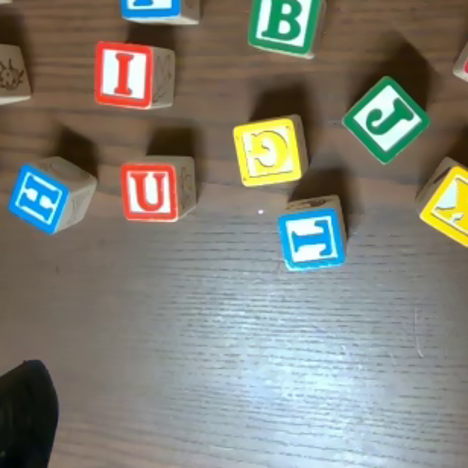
To be horizontally centred in the photo, the blue-framed block @ (40, 195) would need to move right.
If the yellow block @ (465, 205) were picked up and set down at the blue-framed block @ (40, 195), it would have traveled across the image to the left.
The green-faced cube @ (385, 119) is the target; the vertical direction the blue-framed block @ (40, 195) needs to travel in the image is up.
Along the image's vertical axis, the green-faced cube @ (385, 119) is displaced from the yellow block @ (465, 205) in this direction: up.
Left/right direction to push the yellow block @ (465, 205) to the green-faced cube @ (385, 119): left.
